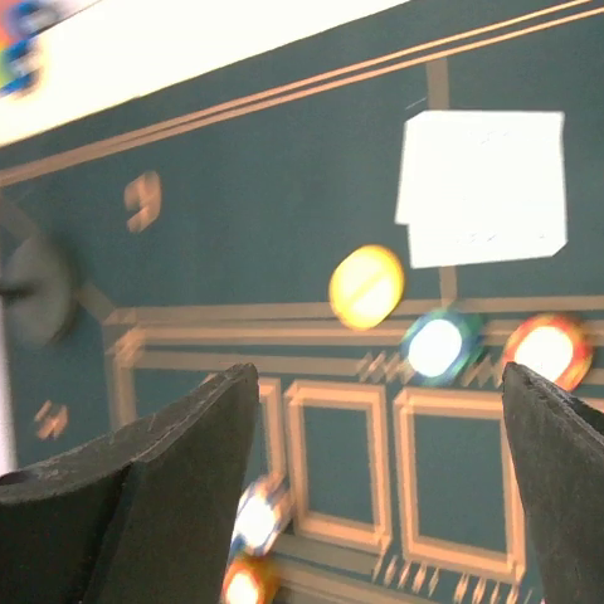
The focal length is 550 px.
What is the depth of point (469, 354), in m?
0.320
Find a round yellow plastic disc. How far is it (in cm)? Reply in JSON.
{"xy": [366, 285], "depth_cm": 35.9}
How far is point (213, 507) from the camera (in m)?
0.112
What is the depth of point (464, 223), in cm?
32.6
